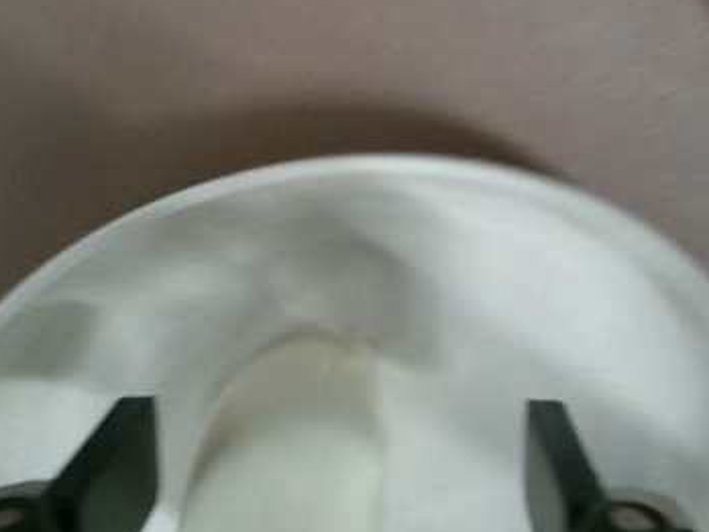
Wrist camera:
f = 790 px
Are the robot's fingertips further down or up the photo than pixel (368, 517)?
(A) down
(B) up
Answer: (B) up
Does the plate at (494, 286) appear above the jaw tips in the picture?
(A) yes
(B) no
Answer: (A) yes
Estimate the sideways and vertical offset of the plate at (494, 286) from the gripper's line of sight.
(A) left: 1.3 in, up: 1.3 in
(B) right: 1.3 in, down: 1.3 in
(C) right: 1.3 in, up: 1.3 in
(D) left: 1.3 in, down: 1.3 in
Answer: (C) right: 1.3 in, up: 1.3 in
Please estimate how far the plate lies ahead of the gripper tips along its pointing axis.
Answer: 0.6 in
